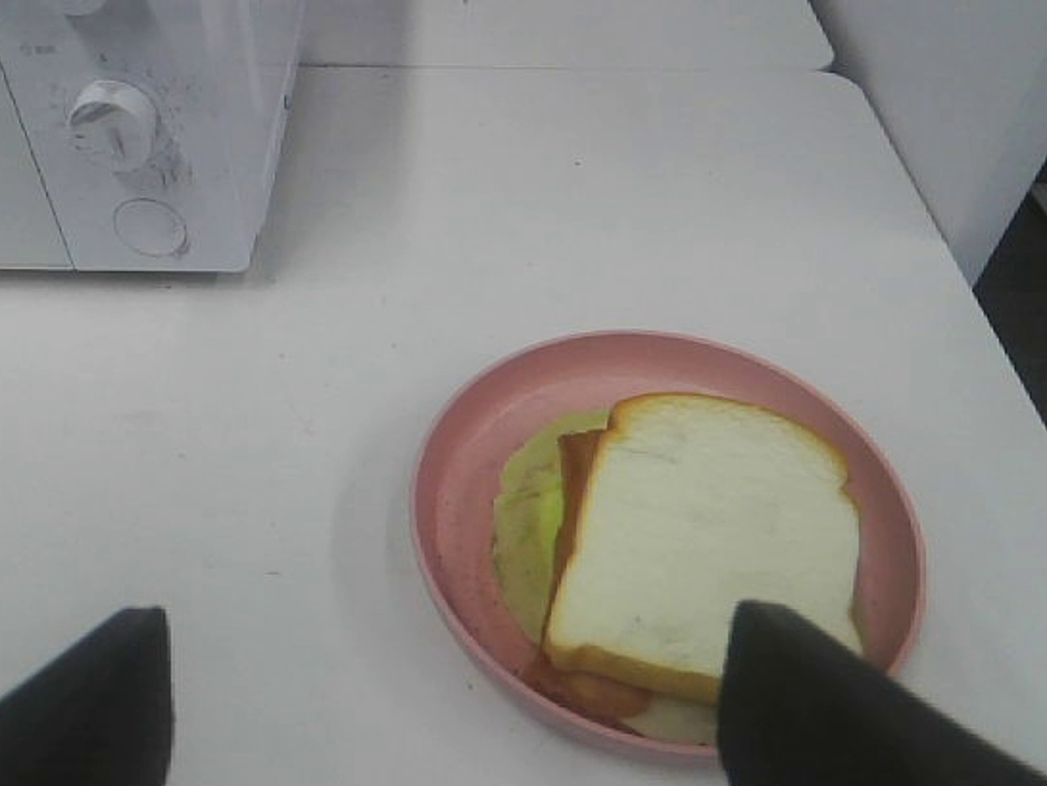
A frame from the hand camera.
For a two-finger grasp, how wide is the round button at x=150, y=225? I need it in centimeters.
3 centimeters
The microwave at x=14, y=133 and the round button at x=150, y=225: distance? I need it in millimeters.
73 millimeters
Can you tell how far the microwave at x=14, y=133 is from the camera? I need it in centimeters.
45 centimeters
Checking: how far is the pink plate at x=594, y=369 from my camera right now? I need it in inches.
18 inches
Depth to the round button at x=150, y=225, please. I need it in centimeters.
49 centimeters
